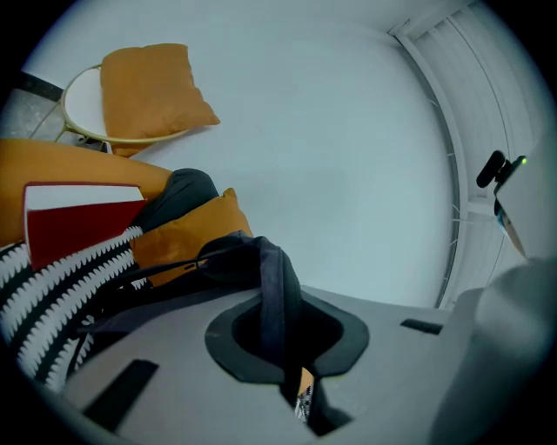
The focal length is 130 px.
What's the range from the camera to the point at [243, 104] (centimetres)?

I'd estimate 44.2 centimetres.

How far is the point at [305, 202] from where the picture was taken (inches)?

It's about 22.5 inches away.

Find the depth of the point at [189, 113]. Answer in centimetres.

About 30.7 centimetres from the camera.

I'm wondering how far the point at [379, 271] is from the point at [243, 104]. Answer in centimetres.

Approximately 120.4 centimetres.

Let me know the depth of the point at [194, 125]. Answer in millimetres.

Approximately 354 millimetres.

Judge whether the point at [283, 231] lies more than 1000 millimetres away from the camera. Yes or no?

no

